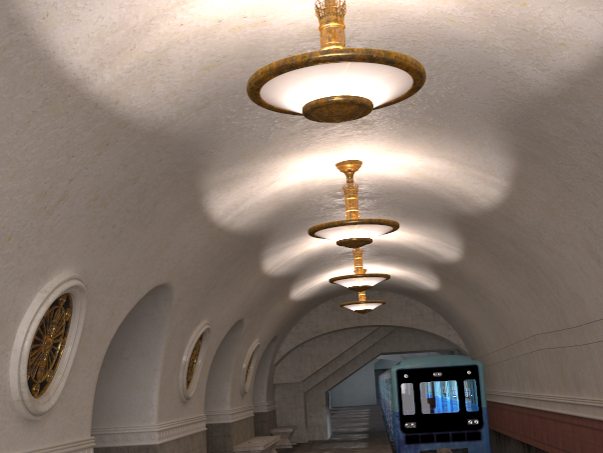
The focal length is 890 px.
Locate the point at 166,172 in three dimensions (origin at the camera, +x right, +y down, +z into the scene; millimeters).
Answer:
(-1168, -465, 7627)

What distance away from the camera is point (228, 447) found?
56.2 ft

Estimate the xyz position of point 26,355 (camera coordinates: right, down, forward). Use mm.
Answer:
(-2089, 978, 6679)

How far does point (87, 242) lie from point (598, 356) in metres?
6.48

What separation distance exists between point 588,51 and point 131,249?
15.1ft

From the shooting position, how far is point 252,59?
635cm

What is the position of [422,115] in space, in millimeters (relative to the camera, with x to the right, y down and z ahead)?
(1092, -998, 8012)

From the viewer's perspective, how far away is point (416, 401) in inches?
816

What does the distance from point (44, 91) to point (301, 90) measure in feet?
5.06

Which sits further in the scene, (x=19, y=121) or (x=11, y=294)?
(x=11, y=294)

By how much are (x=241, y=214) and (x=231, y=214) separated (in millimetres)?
283

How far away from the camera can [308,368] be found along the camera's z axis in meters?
24.7

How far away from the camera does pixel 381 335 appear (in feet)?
83.3

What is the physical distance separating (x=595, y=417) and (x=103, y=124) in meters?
7.83

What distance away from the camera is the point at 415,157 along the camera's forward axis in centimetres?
950

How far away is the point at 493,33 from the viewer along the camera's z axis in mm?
5914

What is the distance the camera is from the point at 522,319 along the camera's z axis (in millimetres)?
14377

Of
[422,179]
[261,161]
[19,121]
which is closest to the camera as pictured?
[19,121]

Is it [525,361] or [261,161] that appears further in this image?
[525,361]

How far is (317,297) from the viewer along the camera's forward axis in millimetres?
22191

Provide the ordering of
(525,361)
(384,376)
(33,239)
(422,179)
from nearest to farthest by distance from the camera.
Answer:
(33,239), (422,179), (525,361), (384,376)

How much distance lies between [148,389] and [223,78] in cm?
604

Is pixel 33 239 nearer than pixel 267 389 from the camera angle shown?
Yes
